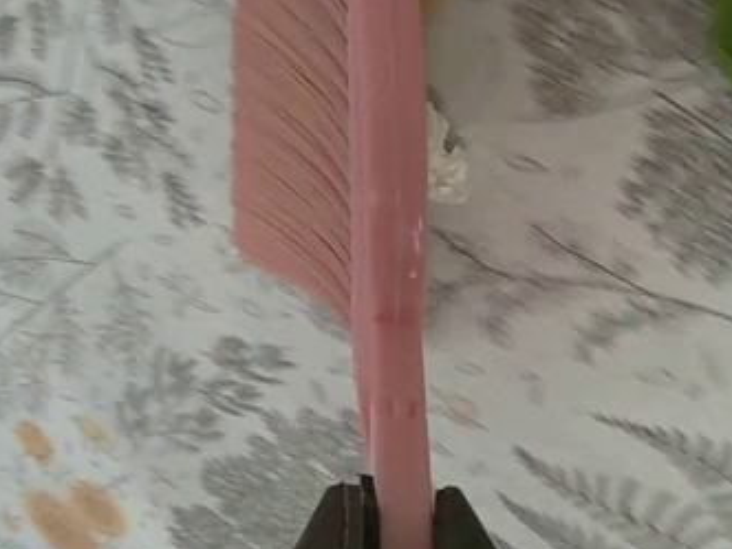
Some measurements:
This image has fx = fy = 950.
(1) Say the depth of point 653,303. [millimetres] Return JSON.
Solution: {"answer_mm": 211}
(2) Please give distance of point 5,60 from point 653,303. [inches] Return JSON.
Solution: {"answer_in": 8}
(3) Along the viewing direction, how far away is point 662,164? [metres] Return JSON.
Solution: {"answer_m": 0.19}
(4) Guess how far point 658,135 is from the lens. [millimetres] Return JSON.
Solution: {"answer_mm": 192}
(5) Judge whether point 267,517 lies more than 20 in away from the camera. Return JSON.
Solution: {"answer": false}
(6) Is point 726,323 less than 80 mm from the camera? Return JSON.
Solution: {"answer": false}
